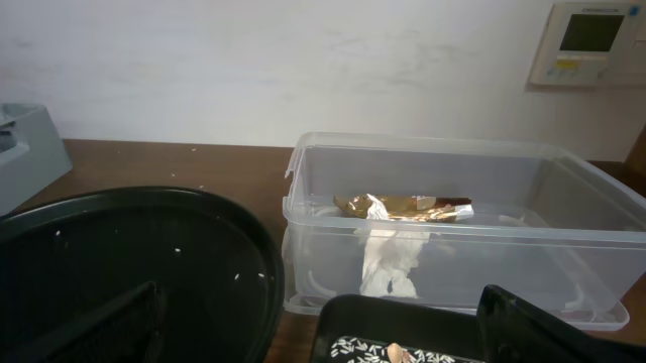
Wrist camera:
As the crow flies, the surface at x=227, y=123 to the surface at x=245, y=233 is 294 mm.
As the crow flies, the surface at x=576, y=270 to the surface at x=281, y=118 is 473 mm.
As the crow flies, the surface at x=217, y=27 to the surface at x=347, y=299 is 473 mm.
